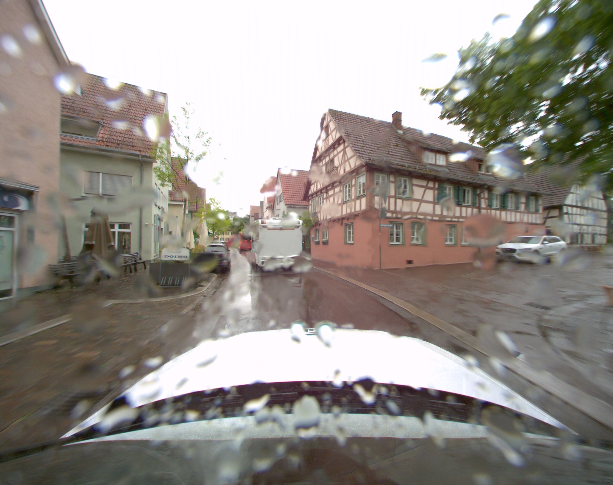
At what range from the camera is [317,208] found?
61.1 ft

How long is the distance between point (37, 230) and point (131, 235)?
11213 mm

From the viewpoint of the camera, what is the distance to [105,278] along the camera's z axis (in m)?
8.76

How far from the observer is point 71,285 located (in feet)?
23.7

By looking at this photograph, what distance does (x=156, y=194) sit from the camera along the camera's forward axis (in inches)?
626

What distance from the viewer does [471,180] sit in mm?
14340

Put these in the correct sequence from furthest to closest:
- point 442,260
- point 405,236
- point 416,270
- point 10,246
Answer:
point 442,260
point 405,236
point 416,270
point 10,246

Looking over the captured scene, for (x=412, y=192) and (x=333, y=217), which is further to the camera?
(x=333, y=217)

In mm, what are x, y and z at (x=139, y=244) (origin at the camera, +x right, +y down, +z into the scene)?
(-10381, 227, 13888)

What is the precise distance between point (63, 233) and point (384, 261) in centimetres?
1295

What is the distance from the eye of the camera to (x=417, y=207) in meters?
13.3

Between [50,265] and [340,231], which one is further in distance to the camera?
[340,231]

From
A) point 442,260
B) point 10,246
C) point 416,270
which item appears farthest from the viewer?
point 442,260

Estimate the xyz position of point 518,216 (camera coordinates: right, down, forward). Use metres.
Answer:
(15.10, -1.77, 16.70)

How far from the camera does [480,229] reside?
15016 mm

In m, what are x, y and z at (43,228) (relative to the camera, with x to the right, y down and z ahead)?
(-7.73, -0.35, 6.63)

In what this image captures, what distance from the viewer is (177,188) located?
869 cm

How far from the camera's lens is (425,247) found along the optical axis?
13.3 m

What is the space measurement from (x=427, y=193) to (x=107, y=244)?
15.9 m

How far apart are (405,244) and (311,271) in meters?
5.58

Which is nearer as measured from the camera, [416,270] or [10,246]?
[10,246]

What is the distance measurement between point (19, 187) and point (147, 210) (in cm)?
864

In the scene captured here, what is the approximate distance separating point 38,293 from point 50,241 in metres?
1.49
